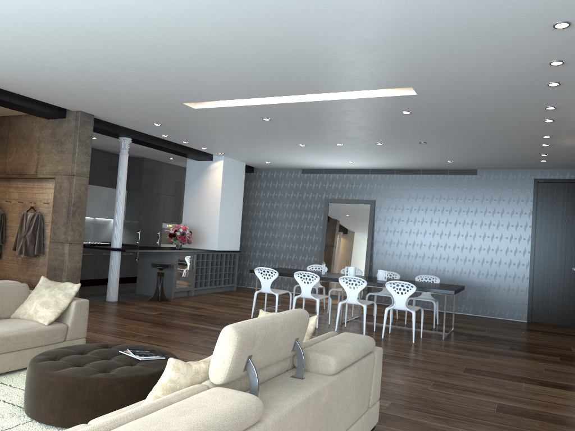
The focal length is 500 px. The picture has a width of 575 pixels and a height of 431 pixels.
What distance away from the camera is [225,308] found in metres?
8.74

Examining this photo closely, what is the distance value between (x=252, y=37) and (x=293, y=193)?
7959mm

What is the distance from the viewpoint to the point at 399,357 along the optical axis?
590 cm

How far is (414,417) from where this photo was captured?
390cm

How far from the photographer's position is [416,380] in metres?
4.97

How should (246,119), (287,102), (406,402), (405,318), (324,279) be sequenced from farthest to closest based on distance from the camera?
(405,318)
(324,279)
(246,119)
(287,102)
(406,402)

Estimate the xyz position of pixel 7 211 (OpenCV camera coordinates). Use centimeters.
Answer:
(-457, -6, 813)

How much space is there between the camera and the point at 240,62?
4.83 metres

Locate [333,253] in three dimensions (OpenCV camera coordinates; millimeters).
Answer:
(1048, 881, 11402)

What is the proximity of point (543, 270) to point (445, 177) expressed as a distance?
2.65m

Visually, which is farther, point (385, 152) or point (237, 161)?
point (237, 161)

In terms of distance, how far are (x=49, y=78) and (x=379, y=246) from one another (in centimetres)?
748

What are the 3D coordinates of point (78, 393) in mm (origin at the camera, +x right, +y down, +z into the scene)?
(-1325, 1126, 3155)

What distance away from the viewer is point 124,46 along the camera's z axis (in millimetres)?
4623

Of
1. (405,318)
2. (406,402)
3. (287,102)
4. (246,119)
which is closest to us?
(406,402)

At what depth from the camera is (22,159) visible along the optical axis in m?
7.89

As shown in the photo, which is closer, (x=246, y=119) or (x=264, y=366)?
(x=264, y=366)

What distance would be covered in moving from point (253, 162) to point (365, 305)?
535cm

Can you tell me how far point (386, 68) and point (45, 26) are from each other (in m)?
3.05

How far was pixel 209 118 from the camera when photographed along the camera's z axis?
7340mm

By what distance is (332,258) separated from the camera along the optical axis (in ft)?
37.4

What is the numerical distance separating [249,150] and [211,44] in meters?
5.50

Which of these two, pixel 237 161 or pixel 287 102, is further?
pixel 237 161
